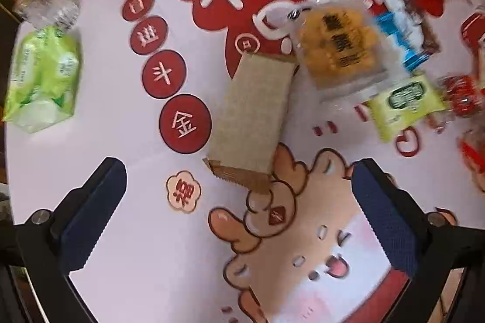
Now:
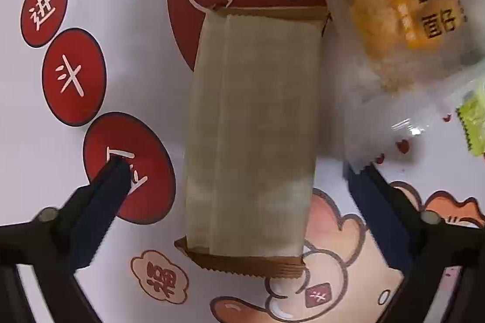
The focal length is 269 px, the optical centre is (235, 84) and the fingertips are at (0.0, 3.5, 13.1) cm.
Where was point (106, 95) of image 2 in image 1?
[183, 85]
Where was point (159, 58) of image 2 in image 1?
[216, 72]
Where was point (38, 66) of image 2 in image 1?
[140, 64]
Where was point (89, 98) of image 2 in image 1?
[173, 86]
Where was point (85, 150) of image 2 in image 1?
[162, 111]
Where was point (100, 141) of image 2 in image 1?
[173, 107]
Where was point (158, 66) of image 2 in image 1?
[215, 75]
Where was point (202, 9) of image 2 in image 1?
[241, 52]
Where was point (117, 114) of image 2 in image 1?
[187, 95]
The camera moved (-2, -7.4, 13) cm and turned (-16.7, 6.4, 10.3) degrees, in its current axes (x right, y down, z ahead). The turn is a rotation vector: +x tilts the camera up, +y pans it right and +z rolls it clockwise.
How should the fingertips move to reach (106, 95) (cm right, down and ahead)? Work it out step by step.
Match in image 1: (183, 85)
Lens distortion: significant, but it mostly cancels in the depth
With the camera's turn undone = (183, 85) rotated by (16.7, -6.4, -10.3) degrees = (142, 17)
Disparity in y = 17 - 95 = -78 px
Pixels from centre = 17 - 84 = -67 px
Depth = (focal length * move down - pixels from centre * move ahead) / disparity = (269 * (-7.4) - (-67) * 13) / (-78) = (-1990.6 - (-871)) / (-78) = -1119.6 / (-78) = 14.4 cm
Right of the camera: about -7.5 cm
Down from the camera: about 0.7 cm
Offset = (right, down, depth) - fingertips = (-7.5, 0.7, 14.4) - (0.0, 3.5, 13.1) = (-7.5, -2.8, 1.3) cm
Between the fingers? no
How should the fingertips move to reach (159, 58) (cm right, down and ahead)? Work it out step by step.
Match in image 1: (216, 72)
Lens distortion: small
With the camera's turn undone = (216, 72) rotated by (16.7, -6.4, -10.3) degrees = (174, -4)
Disparity in y = -4 - 58 = -62 px
Pixels from centre = -4 - 84 = -88 px
Depth = (focal length * move down - pixels from centre * move ahead) / disparity = (269 * (-7.4) - (-88) * 13) / (-62) = (-1990.6 - (-1144)) / (-62) = -846.6 / (-62) = 13.7 cm
Right of the camera = (x - centre x) * depth / focal length = (159 - 235) * 13.7 / 269 = -3.9 cm
Down from the camera = (y - centre y) * depth / focal length = (58 - 84) * 13.7 / 269 = -1.3 cm
Offset = (right, down, depth) - fingertips = (-3.9, -1.3, 13.7) - (0.0, 3.5, 13.1) = (-3.9, -4.8, 0.6) cm
Between the fingers? no
